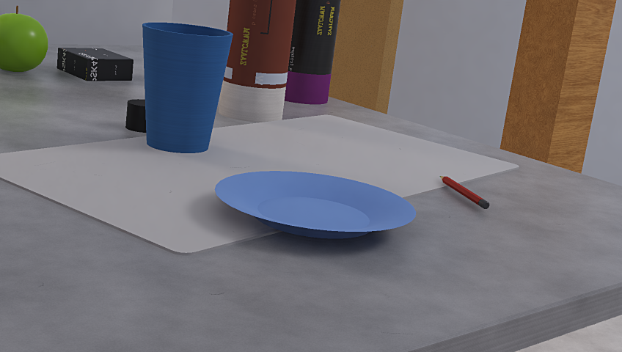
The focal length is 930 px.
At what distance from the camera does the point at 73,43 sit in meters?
1.491

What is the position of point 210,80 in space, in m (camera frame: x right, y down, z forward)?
(-0.094, -0.089, 0.866)

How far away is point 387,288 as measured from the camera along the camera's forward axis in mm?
608

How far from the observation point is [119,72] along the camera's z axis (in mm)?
1221

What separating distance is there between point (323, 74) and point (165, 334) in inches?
30.24

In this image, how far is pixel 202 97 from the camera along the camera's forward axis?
86.8 centimetres

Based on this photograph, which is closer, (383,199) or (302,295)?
(302,295)

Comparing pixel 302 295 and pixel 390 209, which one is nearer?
pixel 302 295

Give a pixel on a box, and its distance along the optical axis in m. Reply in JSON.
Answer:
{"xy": [94, 64], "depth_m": 1.195}

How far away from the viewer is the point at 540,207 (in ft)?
2.814

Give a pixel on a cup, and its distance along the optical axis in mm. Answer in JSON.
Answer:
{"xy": [183, 83], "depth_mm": 856}

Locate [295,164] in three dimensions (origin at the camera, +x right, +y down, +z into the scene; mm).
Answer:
(-15, -11, 893)

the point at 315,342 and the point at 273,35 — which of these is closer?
the point at 315,342

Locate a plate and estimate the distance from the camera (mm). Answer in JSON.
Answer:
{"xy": [315, 203], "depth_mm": 757}

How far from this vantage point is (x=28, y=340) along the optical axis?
0.473 meters

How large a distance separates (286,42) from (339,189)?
0.335 metres

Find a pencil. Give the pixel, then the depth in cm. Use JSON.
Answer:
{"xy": [465, 192], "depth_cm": 85.0}

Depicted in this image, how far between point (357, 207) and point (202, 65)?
21.1 cm

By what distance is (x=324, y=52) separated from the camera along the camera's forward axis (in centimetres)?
122.0

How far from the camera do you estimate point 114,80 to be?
3.998ft

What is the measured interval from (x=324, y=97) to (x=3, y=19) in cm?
42.0
